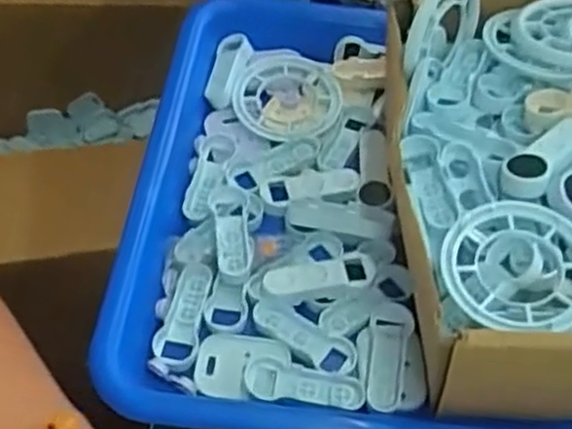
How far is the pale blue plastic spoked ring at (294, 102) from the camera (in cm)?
40.3
